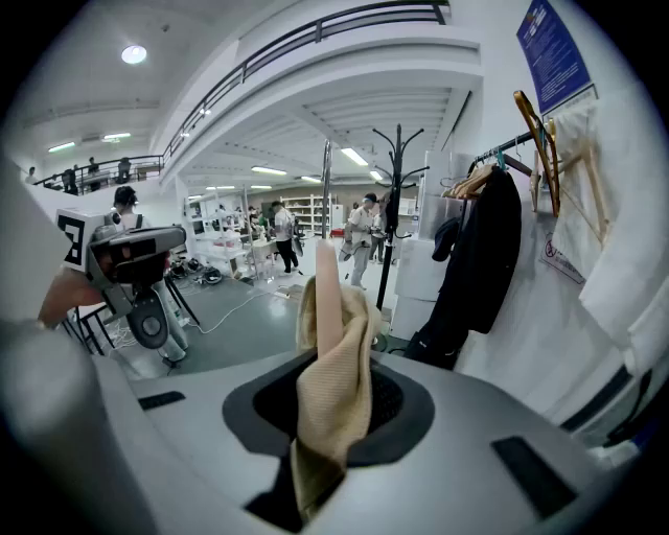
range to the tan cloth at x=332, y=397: 0.06 metres
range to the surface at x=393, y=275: 3.37 metres
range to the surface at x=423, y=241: 1.08 metres
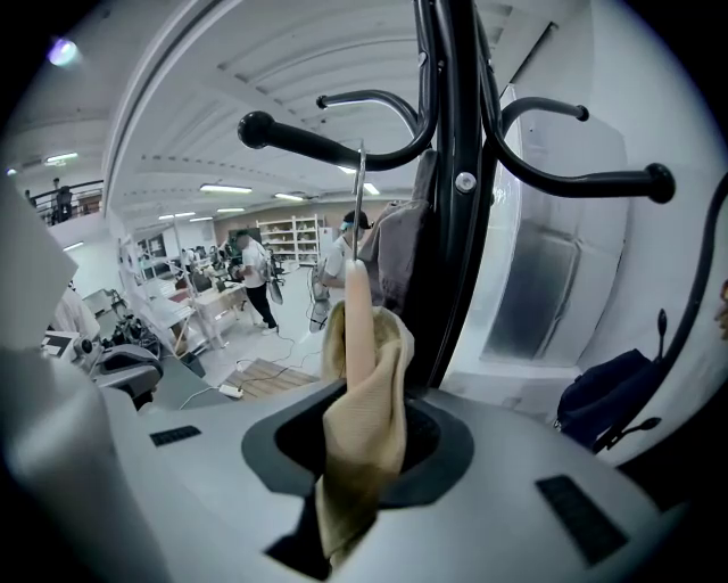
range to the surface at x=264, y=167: 2.68 metres
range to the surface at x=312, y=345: 2.39 metres
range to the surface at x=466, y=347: 0.44 metres
